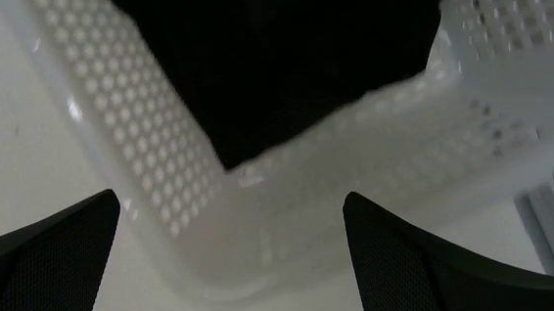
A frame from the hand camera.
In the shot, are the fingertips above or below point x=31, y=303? Above.
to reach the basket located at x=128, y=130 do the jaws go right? No.
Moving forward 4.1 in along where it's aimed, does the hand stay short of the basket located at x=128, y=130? No.
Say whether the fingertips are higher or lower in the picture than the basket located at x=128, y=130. Lower.
